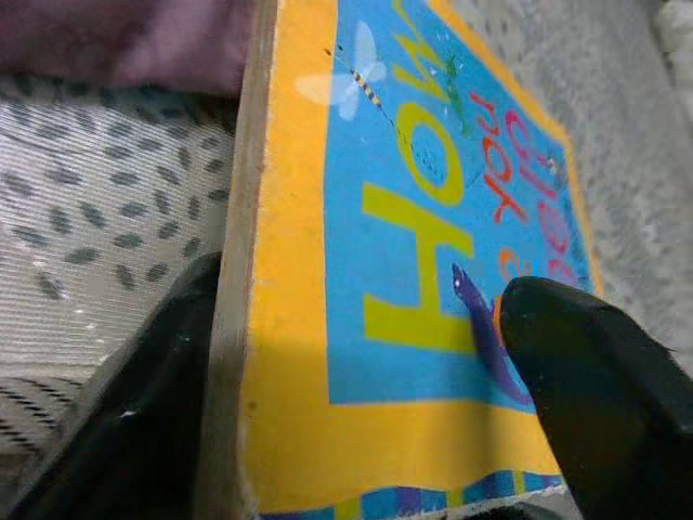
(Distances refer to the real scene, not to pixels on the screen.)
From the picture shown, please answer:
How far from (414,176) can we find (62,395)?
0.088 m

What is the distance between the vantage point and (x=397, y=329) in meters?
0.088

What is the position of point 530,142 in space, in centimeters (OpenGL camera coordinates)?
(8.2, 5.3, -19.8)

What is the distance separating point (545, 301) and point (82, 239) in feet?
0.317

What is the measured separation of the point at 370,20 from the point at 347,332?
87 millimetres

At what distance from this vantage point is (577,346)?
0.075m

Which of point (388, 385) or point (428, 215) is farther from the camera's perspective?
point (428, 215)

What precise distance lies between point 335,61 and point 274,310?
61 mm

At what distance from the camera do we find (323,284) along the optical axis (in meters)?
0.077

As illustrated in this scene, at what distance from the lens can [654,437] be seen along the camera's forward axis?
0.059 metres

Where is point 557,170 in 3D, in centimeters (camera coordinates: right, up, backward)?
(10.4, 4.4, -21.9)

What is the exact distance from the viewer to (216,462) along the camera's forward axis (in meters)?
0.064

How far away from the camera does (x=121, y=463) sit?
0.057 m

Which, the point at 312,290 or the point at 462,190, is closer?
the point at 312,290

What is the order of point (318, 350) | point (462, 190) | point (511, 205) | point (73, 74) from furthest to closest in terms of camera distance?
1. point (511, 205)
2. point (462, 190)
3. point (73, 74)
4. point (318, 350)

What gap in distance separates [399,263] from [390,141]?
0.032 m

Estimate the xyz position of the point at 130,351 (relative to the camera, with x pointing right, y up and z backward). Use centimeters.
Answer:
(-3.3, -1.4, -6.6)

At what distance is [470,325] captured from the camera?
109mm

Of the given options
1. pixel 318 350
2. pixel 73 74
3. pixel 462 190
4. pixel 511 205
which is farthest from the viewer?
pixel 511 205

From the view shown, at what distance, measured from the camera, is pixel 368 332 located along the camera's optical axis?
0.269 feet

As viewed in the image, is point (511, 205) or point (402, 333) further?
point (511, 205)

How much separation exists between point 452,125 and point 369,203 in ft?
0.195

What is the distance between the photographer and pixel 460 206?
0.124 metres
